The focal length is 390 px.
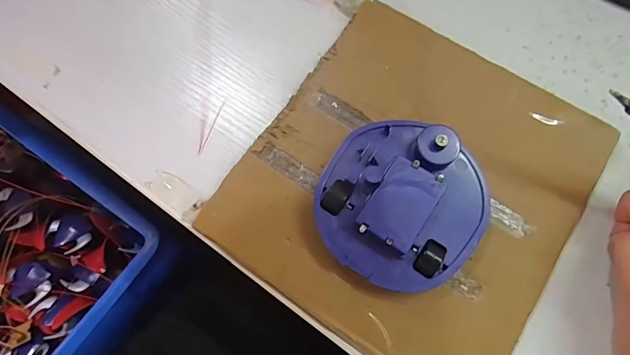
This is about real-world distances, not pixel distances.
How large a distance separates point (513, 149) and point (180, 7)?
28.6 centimetres

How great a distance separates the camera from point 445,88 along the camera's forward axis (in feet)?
0.92

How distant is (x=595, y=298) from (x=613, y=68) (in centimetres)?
17.5

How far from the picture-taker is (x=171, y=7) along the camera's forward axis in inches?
12.76

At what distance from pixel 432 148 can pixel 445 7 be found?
0.460 ft

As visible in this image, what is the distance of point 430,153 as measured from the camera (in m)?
0.25

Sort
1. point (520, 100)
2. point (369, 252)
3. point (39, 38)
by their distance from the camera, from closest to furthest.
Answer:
point (369, 252)
point (520, 100)
point (39, 38)

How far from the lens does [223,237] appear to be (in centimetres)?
26.3

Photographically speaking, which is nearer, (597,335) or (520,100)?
(597,335)

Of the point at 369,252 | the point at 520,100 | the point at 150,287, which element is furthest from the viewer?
the point at 150,287

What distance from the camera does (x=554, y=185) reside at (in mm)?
271

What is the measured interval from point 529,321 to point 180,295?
0.37 metres

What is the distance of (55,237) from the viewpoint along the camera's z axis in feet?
1.66

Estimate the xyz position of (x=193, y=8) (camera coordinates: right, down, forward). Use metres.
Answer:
(-0.102, -0.141, 0.325)

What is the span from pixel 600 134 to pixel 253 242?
0.847 ft

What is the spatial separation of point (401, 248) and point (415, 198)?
1.32 inches

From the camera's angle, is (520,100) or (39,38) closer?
(520,100)

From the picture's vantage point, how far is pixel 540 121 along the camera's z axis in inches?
11.17

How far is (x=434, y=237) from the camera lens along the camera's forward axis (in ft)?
0.82

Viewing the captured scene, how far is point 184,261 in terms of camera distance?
1.539 feet

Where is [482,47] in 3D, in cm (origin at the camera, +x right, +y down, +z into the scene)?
(13.2, -10.3, 30.6)

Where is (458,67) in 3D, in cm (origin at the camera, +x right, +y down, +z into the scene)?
(10.4, -8.0, 28.1)

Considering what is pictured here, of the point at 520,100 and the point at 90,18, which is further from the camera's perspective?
the point at 90,18
